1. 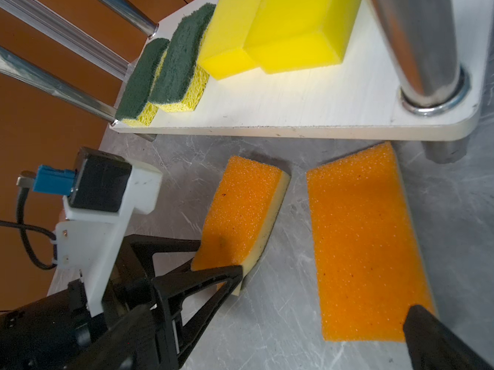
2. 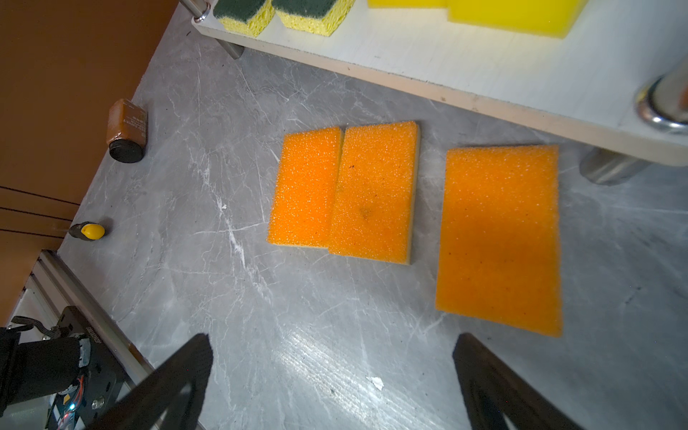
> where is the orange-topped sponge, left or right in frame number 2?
right
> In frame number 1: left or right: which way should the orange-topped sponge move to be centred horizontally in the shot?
left
